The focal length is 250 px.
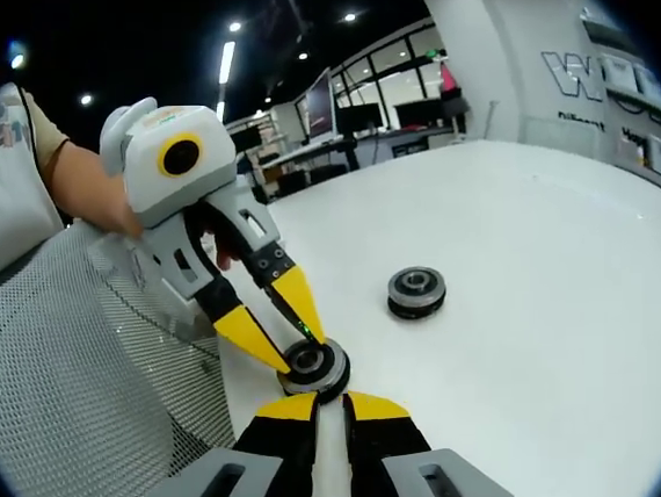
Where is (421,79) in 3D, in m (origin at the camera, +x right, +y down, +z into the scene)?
(1.222, -2.348, 2.611)

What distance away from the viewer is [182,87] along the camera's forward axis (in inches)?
97.41

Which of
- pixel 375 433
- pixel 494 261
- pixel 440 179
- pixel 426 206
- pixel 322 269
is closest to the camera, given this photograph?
pixel 375 433

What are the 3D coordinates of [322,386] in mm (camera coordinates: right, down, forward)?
(-4, 72, 114)

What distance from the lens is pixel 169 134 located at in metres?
0.087

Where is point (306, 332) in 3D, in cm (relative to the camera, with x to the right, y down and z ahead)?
(-1.4, 4.9, 13.8)

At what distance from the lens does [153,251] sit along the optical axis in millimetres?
112

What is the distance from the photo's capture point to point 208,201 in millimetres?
132

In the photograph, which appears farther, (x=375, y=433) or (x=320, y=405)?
(x=320, y=405)

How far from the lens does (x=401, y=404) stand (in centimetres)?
10.7

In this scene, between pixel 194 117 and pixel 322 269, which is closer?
pixel 194 117

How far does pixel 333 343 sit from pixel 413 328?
0.056 meters

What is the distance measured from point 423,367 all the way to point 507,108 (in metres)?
2.228

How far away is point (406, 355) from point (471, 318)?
0.177 ft

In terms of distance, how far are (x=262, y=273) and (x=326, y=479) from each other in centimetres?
11.8

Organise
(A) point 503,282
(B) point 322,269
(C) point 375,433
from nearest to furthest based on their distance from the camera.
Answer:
(C) point 375,433, (A) point 503,282, (B) point 322,269

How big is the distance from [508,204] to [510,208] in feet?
0.046

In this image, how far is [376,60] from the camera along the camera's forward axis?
9.861 ft

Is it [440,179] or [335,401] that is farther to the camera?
[440,179]

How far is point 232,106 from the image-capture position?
3822 millimetres

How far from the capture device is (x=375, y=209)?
367 mm

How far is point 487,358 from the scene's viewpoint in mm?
113

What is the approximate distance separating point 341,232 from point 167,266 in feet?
0.767
